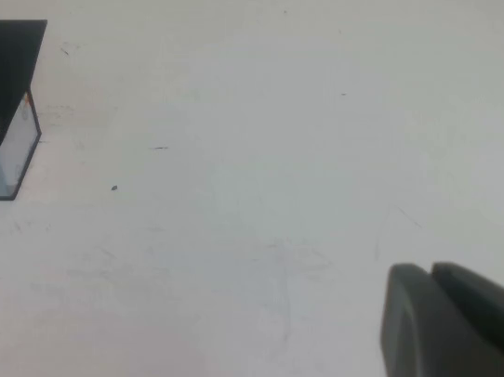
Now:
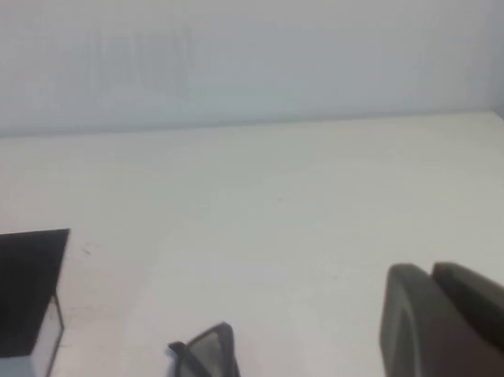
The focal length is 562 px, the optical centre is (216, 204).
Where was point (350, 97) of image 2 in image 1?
out of view
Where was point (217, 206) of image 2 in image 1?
[219, 21]
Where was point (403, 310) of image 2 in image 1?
on the gripper
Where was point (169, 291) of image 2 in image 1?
[160, 105]
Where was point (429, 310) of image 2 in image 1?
on the gripper
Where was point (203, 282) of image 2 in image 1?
[198, 99]
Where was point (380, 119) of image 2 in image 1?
out of view
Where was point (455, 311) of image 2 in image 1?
on the gripper
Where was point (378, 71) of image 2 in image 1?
out of view
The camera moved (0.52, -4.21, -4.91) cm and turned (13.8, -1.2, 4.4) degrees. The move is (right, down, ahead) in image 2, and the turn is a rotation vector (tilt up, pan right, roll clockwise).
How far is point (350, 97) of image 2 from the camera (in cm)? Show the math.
In image 1: out of view, so can't triangulate
Depth by eye ≈ 77.2 cm
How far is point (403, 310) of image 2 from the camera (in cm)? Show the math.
In image 1: it moves with the camera, so can't triangulate
Depth by eye ≈ 10.6 cm
